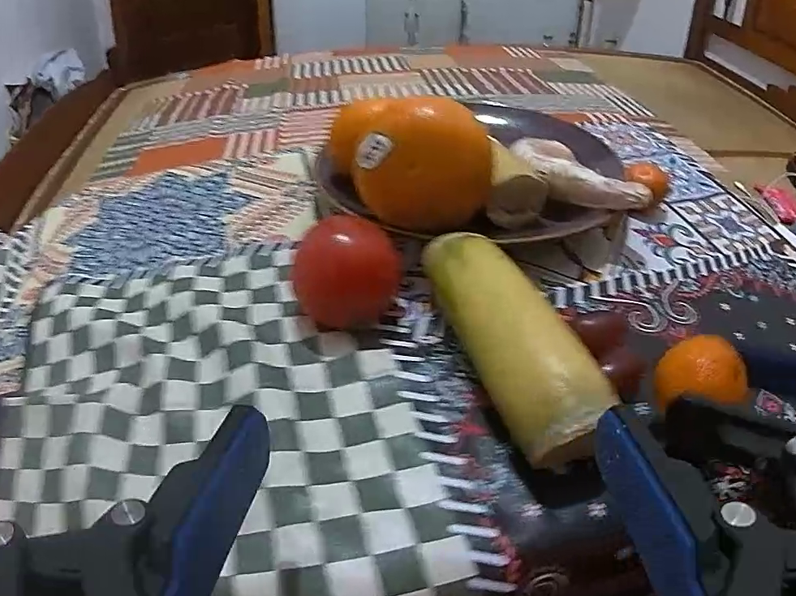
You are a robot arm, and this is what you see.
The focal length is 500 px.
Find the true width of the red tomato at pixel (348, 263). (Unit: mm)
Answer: Approx. 44 millimeters.
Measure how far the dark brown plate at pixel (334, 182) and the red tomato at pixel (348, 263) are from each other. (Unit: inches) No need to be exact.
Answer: Approx. 4 inches.
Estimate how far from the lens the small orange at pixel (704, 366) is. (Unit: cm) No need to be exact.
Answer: Approx. 15 centimeters.
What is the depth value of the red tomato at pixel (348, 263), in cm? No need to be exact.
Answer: Approx. 20 centimeters.
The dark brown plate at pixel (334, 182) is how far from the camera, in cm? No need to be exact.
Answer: Approx. 28 centimeters.
